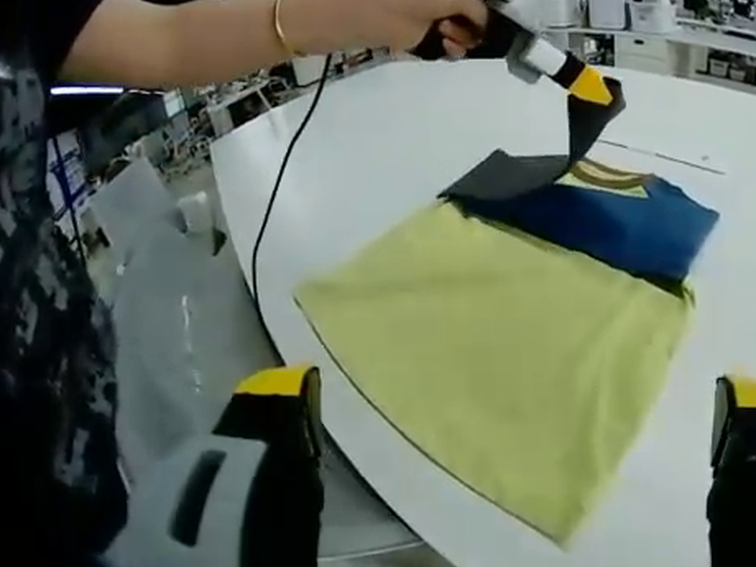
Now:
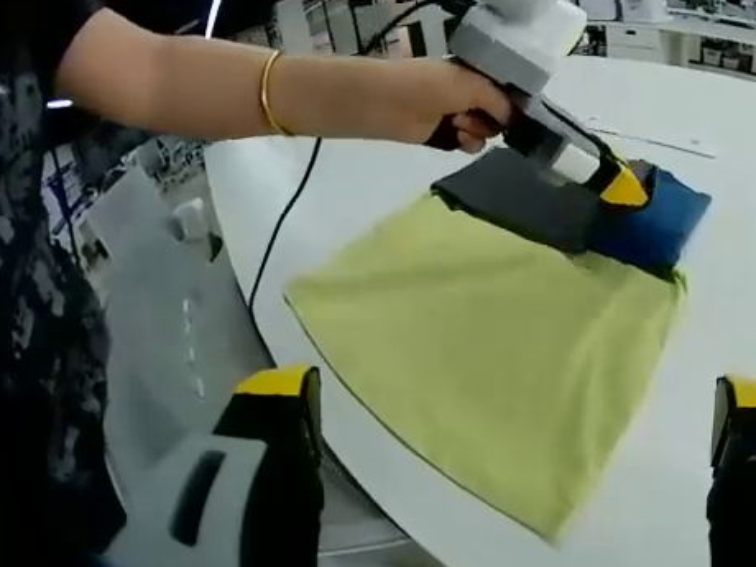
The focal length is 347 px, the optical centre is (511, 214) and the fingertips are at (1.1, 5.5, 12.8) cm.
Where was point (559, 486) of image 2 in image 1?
[570, 492]
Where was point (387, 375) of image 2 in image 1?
[398, 378]
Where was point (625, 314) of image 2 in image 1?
[635, 326]
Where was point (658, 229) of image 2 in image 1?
[666, 243]
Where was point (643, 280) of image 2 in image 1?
[653, 293]
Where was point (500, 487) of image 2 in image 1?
[511, 491]
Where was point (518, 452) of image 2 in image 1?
[530, 457]
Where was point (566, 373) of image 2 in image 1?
[576, 381]
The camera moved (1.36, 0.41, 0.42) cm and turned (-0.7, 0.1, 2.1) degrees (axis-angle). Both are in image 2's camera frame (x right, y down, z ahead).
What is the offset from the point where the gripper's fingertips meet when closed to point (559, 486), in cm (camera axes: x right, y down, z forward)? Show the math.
In image 1: (570, 492)
Lens distortion: too large to triangulate
Depth by eye: about 16.5 cm
Right of the camera: about 3.0 cm
Down from the camera: about 16.9 cm
From the fingertips = (right, down, depth) - fingertips = (3.0, 16.9, 16.5) - (1.1, 5.5, 12.8) = (1.9, 11.4, 3.7) cm
Between the fingers? no
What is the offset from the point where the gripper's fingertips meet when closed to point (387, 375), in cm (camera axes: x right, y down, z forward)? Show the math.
In image 1: (398, 378)
Lens distortion: too large to triangulate
Depth by eye: about 24.5 cm
Right of the camera: about -10.0 cm
Down from the camera: about 12.9 cm
From the fingertips = (right, down, depth) - fingertips = (-10.0, 12.9, 24.5) - (1.1, 5.5, 12.8) = (-11.1, 7.4, 11.7) cm
Between the fingers? no
